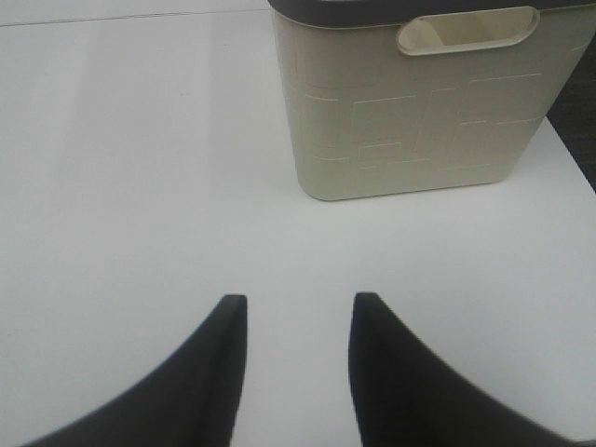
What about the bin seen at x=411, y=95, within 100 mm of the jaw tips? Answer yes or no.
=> No.
